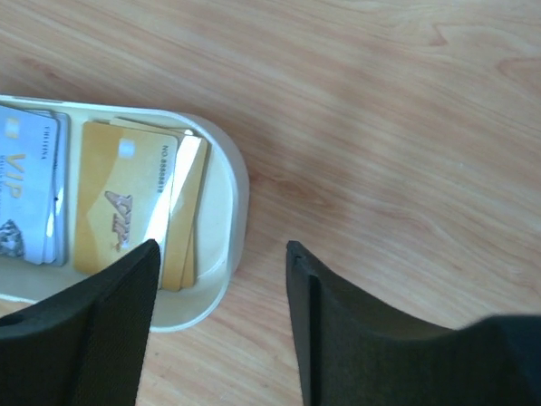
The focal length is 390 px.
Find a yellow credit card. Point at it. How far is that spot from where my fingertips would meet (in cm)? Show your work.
Where the fingertips would meet: at (222, 250), depth ≈ 14.9 cm
Yellow credit card: at (128, 156), depth ≈ 20.8 cm
Ahead = object depth - fingertip depth = 20.8 - 14.9 = 5.9 cm
Right of the fingertips ≈ -5.3 cm
Down from the fingertips ≈ -4.2 cm
Total distance = √(ahead² + right² + down²) = √(5.9² + (-5.3)² + (-4.2)²) = 9.0 cm
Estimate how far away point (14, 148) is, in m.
0.22
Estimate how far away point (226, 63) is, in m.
0.20
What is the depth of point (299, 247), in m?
0.14
